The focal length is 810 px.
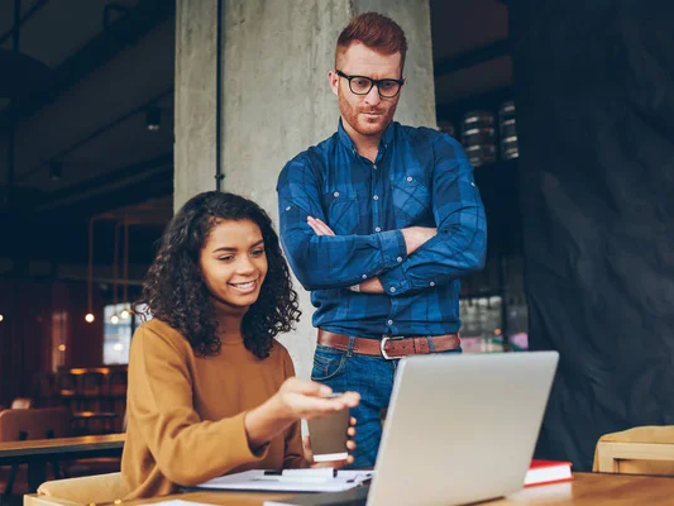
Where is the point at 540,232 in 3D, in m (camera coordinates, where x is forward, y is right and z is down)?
(3.55, 0.89, -0.09)

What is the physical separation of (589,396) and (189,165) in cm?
218

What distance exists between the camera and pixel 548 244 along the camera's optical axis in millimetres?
3510

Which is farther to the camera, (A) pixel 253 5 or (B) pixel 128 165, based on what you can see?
(B) pixel 128 165

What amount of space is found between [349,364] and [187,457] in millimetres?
834

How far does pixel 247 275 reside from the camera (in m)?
1.70

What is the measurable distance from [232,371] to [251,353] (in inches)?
3.3

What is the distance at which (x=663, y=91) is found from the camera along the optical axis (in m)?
3.13

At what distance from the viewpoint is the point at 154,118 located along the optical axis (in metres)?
7.78

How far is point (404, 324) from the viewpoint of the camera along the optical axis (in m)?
2.13

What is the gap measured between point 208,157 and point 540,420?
297 cm

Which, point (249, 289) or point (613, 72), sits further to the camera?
point (613, 72)

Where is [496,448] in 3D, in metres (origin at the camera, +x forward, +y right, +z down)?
(1.13, 0.22, 0.27)

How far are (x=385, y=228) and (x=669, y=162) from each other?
1426mm

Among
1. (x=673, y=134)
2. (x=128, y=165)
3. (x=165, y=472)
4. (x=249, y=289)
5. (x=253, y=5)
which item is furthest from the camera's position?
(x=128, y=165)

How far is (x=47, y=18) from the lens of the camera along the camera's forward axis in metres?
6.24

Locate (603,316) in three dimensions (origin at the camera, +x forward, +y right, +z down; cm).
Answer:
(329, 109, 26)

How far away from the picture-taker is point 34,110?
25.9ft

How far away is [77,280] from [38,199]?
405 inches

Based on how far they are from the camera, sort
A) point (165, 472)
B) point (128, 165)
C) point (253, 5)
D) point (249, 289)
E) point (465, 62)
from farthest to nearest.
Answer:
point (128, 165), point (465, 62), point (253, 5), point (249, 289), point (165, 472)

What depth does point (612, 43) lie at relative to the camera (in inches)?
130

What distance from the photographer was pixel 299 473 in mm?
1372

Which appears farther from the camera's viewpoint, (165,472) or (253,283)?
(253,283)
